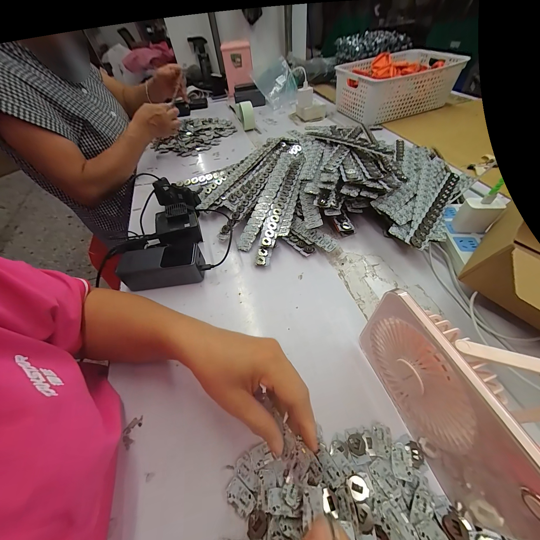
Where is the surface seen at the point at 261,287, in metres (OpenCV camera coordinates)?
(-0.014, 0.029, 0.382)

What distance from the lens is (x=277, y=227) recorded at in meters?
0.424

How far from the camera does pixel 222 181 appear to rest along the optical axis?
544 millimetres

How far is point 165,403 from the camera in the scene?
28.1cm

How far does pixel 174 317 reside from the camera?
0.259 meters

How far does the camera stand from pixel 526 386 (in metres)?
0.222

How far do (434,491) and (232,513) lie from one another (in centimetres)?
19.4

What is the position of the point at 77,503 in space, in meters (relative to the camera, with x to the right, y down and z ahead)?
(-0.131, 0.160, 0.155)

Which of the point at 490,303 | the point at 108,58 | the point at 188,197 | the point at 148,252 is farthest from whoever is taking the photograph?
the point at 108,58

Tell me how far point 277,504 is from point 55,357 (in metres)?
0.252

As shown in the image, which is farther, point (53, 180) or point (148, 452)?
point (53, 180)

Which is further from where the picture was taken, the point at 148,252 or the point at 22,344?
the point at 148,252

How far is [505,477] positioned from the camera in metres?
0.209

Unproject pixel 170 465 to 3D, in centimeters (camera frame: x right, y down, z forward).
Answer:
(-10.7, 21.1, 24.4)

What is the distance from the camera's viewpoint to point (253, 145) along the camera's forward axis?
2.511 ft

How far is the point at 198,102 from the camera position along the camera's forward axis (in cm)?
104.7

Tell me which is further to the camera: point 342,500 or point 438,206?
point 438,206

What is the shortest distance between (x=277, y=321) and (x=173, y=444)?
19.0 centimetres

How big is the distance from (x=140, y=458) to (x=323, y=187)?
45.5cm

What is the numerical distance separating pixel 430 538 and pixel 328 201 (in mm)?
411

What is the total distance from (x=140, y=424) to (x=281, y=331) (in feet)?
0.676

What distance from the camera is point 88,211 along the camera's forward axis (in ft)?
2.270

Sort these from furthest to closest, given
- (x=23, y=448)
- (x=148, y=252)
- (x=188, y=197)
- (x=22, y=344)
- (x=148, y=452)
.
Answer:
1. (x=188, y=197)
2. (x=148, y=252)
3. (x=148, y=452)
4. (x=22, y=344)
5. (x=23, y=448)
